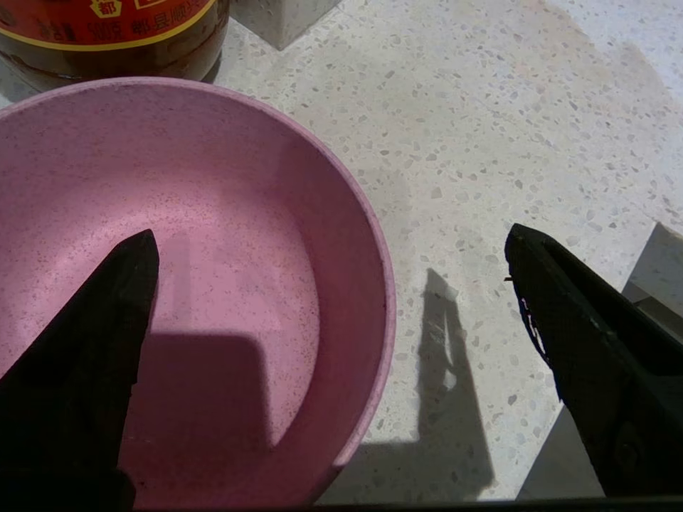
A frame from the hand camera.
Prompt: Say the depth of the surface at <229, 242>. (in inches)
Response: 6.0in

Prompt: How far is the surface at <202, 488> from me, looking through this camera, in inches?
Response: 5.1in

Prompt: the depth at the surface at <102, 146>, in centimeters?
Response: 13.2cm

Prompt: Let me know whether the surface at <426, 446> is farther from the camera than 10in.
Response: nope

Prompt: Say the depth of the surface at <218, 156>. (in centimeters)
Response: 14.1cm

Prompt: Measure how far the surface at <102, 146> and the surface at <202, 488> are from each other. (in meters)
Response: 0.105m

